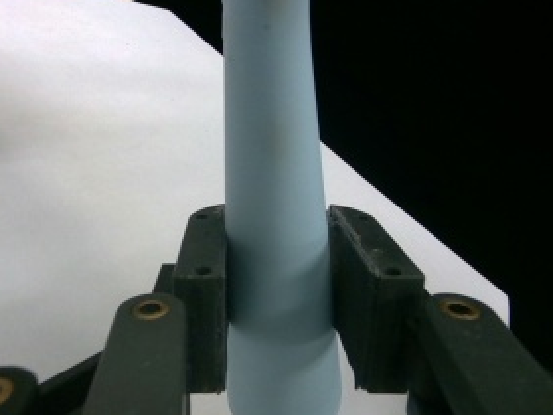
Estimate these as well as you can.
- farther object (point 99,137 | point 303,301): point 99,137
- straight-line distance point 299,93 to point 303,301: 4.4 centimetres
- distance camera to point 382,388: 8.2 centimetres
